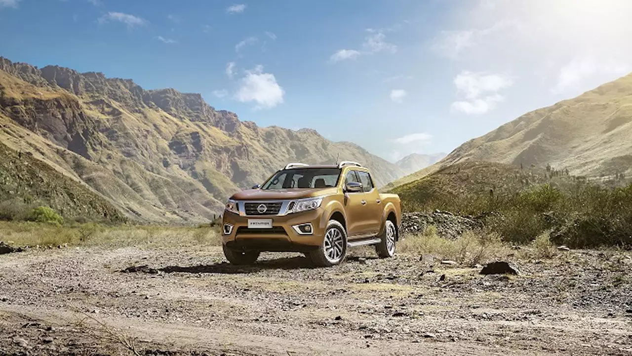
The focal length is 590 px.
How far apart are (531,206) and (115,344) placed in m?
22.7

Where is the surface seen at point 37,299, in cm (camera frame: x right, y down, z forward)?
(-360, 157, 767)

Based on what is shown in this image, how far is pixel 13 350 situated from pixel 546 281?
7.57 meters

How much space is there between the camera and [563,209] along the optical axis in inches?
901

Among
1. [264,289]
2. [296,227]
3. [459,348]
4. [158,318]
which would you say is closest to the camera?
[459,348]

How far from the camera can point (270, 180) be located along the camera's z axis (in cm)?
1286

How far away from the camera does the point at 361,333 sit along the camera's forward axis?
17.7 feet

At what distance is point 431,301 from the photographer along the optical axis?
750cm

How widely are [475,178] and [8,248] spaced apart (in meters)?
53.5

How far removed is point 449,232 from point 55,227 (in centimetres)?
2796

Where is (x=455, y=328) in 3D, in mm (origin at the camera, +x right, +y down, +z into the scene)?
(1328, 1424, 5625)

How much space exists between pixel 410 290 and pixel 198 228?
2871cm

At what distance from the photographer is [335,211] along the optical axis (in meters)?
11.7

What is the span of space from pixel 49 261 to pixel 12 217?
57.9m

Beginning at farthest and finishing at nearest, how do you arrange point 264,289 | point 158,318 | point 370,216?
point 370,216
point 264,289
point 158,318

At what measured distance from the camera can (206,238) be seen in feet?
84.9

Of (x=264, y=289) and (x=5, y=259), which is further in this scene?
(x=5, y=259)

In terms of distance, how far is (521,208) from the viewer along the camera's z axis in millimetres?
24094

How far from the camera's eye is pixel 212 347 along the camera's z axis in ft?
15.5

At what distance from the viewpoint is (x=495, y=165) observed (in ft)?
224

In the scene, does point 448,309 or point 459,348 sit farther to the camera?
point 448,309

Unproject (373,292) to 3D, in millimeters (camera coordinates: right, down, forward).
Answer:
(806, 1619, 8383)

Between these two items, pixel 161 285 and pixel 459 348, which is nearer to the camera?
pixel 459 348
